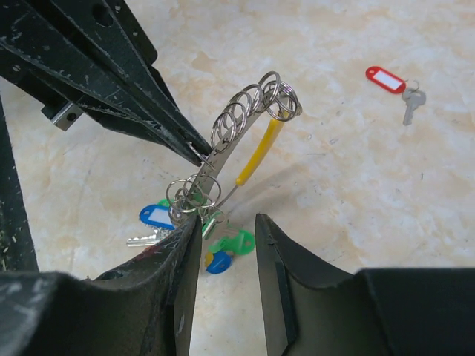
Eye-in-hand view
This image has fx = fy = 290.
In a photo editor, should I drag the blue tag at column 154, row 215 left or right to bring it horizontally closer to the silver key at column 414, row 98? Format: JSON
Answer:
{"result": "right"}
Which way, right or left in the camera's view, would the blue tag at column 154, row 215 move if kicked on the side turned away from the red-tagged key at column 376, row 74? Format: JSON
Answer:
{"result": "right"}
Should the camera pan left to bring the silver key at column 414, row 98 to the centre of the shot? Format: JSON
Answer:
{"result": "no"}
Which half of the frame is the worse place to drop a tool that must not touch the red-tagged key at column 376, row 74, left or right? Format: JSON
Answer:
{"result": "right"}
